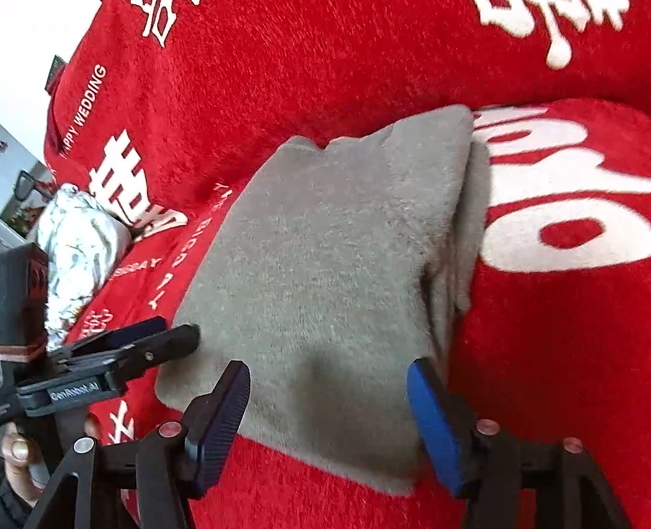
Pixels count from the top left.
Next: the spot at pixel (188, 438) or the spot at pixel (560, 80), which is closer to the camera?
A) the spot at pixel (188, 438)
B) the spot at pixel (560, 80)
A) the spot at pixel (188, 438)

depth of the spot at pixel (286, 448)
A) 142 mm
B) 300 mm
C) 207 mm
A) 142 mm

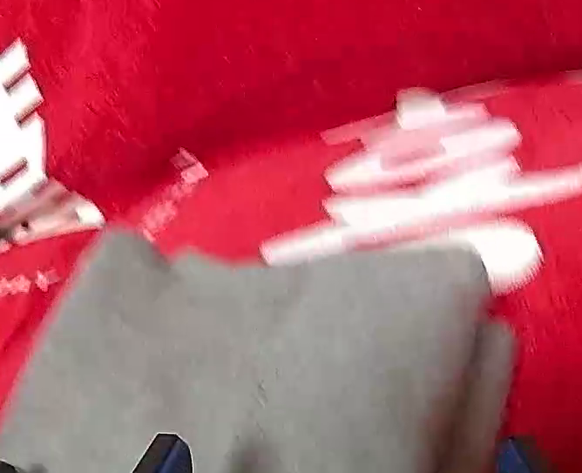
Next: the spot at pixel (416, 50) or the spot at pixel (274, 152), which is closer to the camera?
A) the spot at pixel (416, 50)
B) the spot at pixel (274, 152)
A) the spot at pixel (416, 50)

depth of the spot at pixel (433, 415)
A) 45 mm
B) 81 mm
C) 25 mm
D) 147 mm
D) 147 mm

